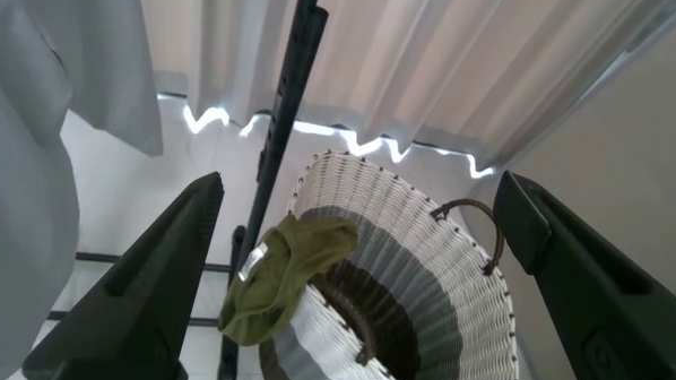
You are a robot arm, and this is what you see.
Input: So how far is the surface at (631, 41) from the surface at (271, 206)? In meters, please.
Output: That's roughly 1.192 m.
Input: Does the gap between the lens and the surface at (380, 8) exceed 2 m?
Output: no
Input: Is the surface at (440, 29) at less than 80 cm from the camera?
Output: no
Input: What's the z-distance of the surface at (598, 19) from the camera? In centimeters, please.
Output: Estimated at 116.3 cm.
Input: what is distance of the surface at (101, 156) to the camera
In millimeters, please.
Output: About 1038 mm from the camera.
